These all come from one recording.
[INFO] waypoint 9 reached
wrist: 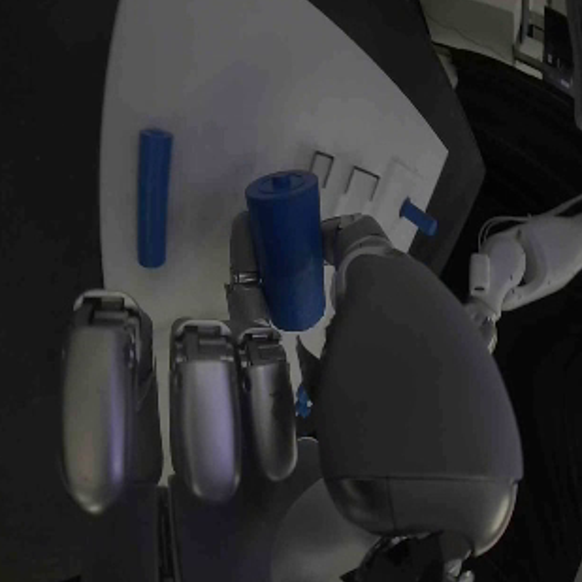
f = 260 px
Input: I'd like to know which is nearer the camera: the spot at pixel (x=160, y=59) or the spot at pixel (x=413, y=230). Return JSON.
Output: {"value": "spot at pixel (x=160, y=59)"}
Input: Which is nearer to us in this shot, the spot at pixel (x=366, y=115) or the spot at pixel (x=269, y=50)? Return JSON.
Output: {"value": "spot at pixel (x=269, y=50)"}
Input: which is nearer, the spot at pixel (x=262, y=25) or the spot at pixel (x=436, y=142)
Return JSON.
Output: {"value": "spot at pixel (x=262, y=25)"}
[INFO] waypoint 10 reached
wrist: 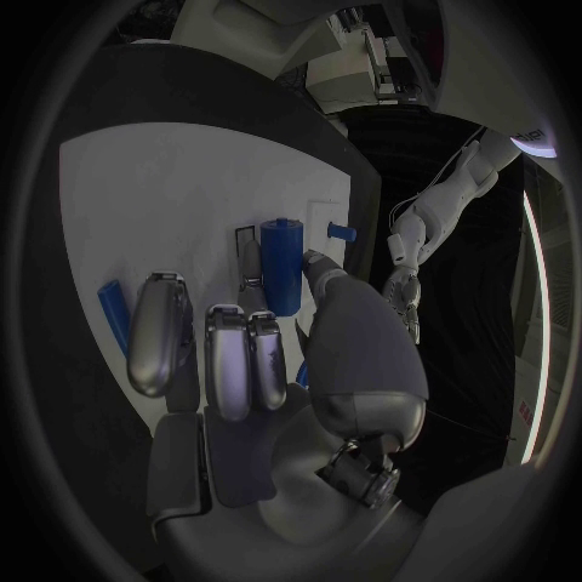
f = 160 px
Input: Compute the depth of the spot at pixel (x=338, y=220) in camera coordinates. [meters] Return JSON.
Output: {"value_m": 0.278}
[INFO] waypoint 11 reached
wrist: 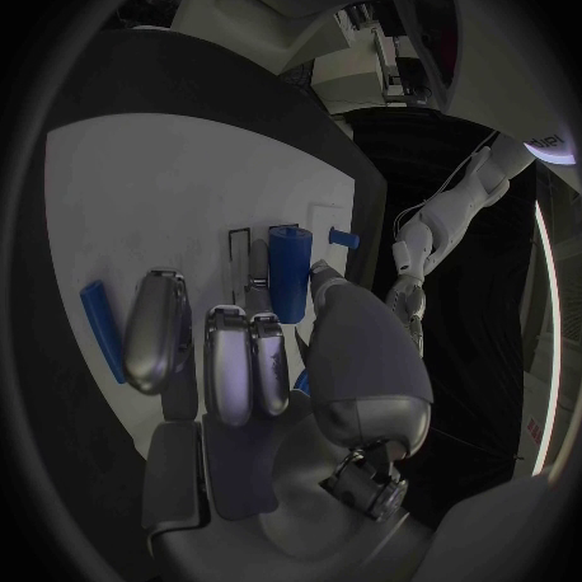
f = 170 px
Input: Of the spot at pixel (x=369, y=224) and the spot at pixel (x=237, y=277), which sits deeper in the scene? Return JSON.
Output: {"value": "spot at pixel (x=369, y=224)"}
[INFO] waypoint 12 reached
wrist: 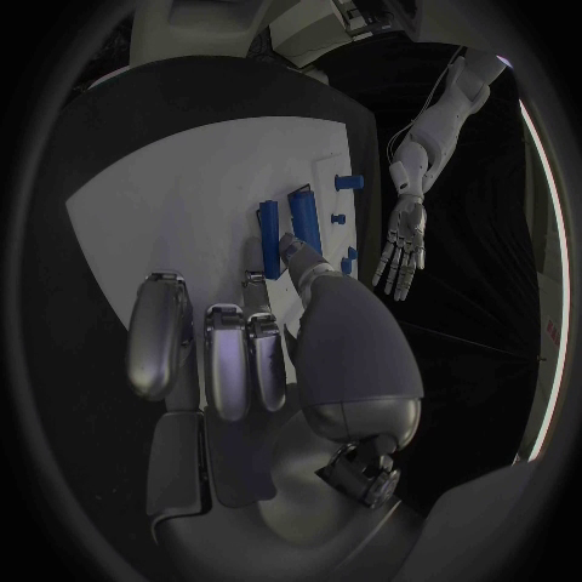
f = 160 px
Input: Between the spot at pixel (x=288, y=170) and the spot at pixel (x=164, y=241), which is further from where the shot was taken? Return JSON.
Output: {"value": "spot at pixel (x=288, y=170)"}
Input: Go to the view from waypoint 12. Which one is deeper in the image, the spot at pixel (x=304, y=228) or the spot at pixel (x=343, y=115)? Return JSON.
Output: {"value": "spot at pixel (x=343, y=115)"}
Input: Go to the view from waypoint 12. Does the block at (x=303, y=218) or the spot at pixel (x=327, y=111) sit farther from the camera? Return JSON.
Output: {"value": "spot at pixel (x=327, y=111)"}
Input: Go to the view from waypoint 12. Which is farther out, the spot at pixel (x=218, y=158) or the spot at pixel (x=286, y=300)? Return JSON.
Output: {"value": "spot at pixel (x=286, y=300)"}
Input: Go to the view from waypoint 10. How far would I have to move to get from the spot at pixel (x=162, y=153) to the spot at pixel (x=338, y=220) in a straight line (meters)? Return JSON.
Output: {"value_m": 0.271}
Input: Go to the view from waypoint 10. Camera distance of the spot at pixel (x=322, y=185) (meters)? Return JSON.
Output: {"value_m": 0.224}
